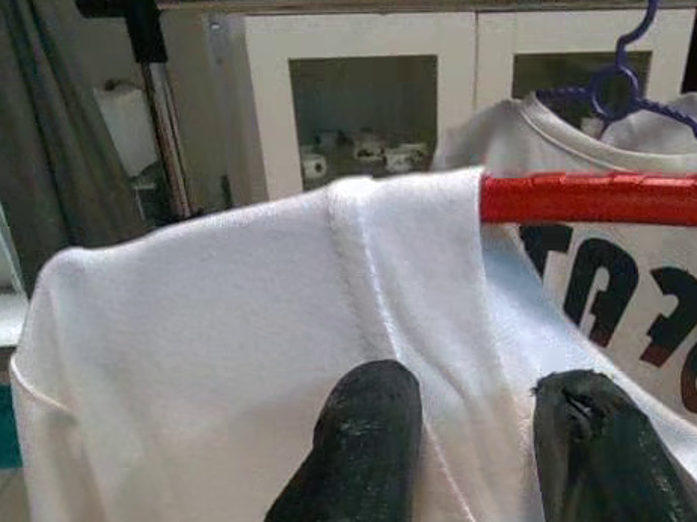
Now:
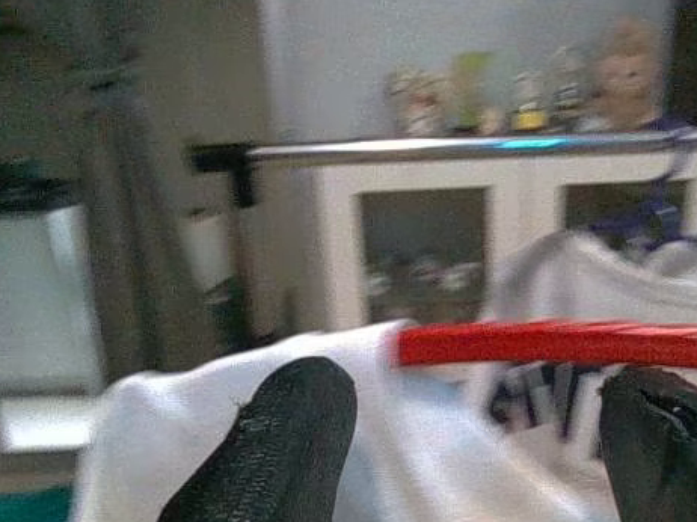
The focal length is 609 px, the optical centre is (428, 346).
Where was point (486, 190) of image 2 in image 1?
[432, 57]
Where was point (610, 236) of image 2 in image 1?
[568, 103]
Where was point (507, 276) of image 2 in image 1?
[456, 149]
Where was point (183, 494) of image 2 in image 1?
on the gripper
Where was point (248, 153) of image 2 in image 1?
out of view
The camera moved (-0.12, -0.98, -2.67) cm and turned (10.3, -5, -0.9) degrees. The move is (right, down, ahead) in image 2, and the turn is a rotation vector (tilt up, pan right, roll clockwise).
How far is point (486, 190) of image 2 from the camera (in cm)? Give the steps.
Match in image 1: (432, 57)
Lens distortion: small
Without the rotation = (432, 57) rotated by (-10.3, 5, 0.9) degrees = (487, 181)
Disparity in y = 181 - 190 = -9 px, too small to triangulate
Depth by eye ~ 98.8 cm
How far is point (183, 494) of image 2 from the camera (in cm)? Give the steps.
Match in image 1: it moves with the camera, so can't triangulate
Depth by eye ~ 6.6 cm
